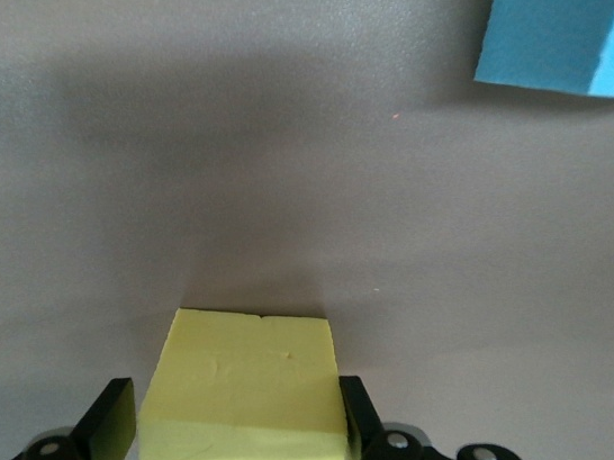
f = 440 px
Question: Depth estimate for the block at (243, 422), please. Round it. Tell me briefly.
Answer: The depth of the block at (243, 422) is 12cm.

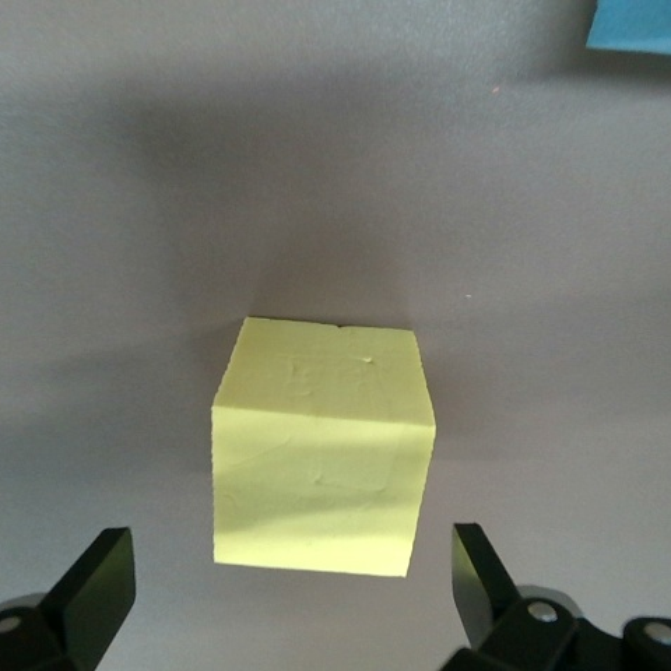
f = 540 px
Question: Depth estimate for the block at (323, 418), please. Round it. Tell me briefly.
Answer: The depth of the block at (323, 418) is 15cm.

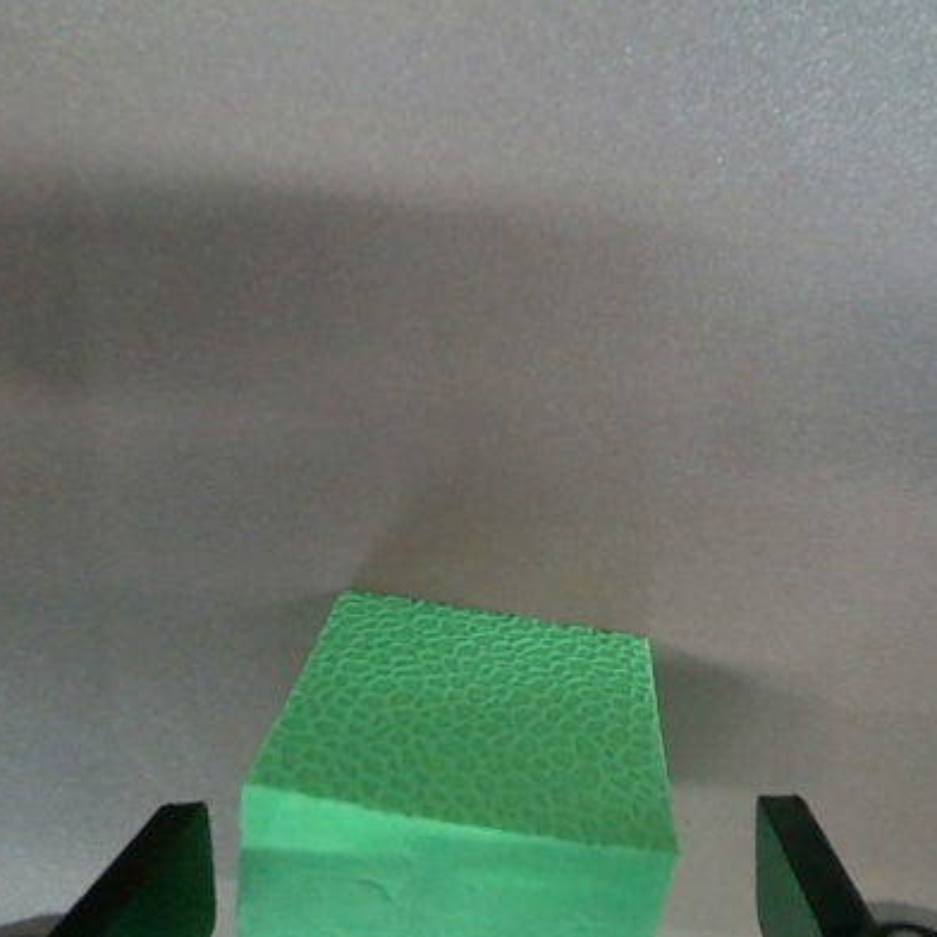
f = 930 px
Question: Depth estimate for the green block at (462, 847), please. Round it. Tell me briefly.
Answer: The depth of the green block at (462, 847) is 12cm.

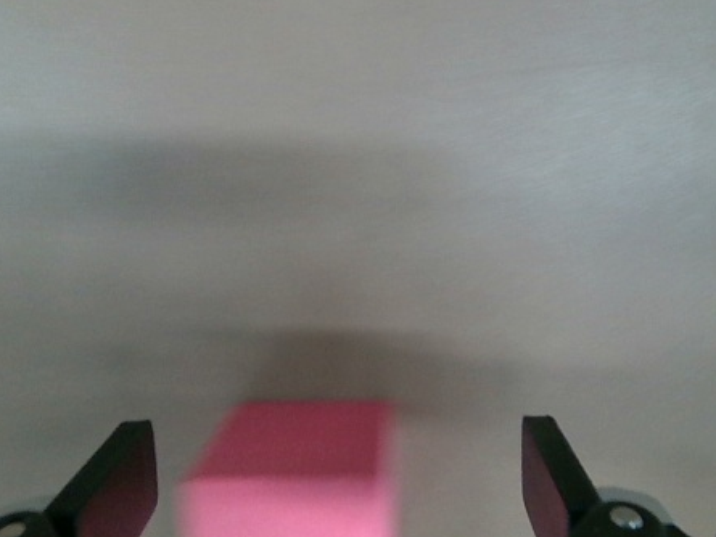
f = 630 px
Question: Depth estimate for the pink block at (288, 502), please. Round it. Tell me briefly.
Answer: The depth of the pink block at (288, 502) is 18cm.

